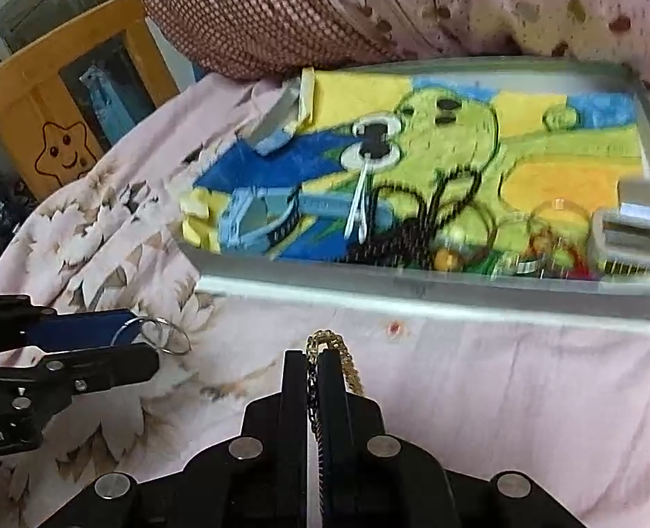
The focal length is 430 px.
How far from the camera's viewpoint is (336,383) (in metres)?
0.105

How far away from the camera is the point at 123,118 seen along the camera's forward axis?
4.970 ft

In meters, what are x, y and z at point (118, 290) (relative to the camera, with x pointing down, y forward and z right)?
(0.022, 0.311, -0.163)

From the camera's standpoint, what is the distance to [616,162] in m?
0.262

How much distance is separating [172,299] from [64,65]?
39.1 cm

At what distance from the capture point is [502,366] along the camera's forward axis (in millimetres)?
202

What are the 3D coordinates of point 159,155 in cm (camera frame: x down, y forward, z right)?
(-13.6, 49.3, -20.7)

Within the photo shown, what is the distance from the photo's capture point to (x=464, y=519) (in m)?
0.066

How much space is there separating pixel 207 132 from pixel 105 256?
0.219 m

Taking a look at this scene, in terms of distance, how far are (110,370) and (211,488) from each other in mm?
117

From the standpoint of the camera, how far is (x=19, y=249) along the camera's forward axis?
0.376m

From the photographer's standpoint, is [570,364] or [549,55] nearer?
[570,364]

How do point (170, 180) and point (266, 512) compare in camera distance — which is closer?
point (266, 512)

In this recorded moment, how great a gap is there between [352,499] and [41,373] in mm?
131

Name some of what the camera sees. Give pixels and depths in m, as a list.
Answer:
- yellow wooden bedstead (57,110): 0.452 m

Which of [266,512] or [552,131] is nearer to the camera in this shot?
[266,512]

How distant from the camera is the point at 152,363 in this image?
17.7cm

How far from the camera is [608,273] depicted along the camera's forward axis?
192mm
